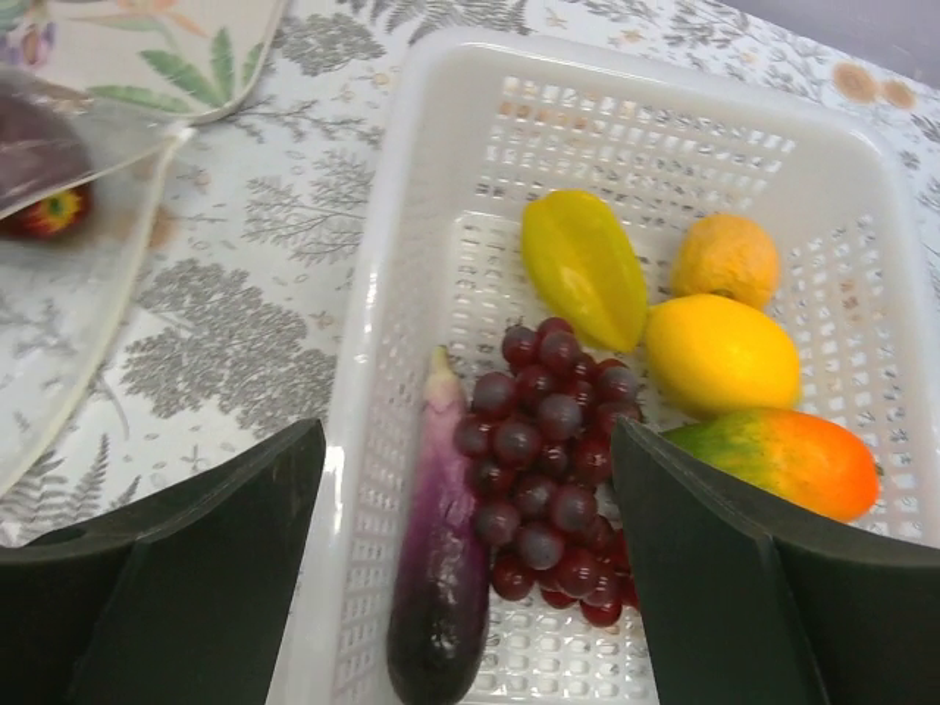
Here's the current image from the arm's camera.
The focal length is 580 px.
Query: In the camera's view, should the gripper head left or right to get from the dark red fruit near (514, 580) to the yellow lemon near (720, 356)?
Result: right
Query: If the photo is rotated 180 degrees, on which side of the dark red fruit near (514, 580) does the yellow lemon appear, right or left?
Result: left
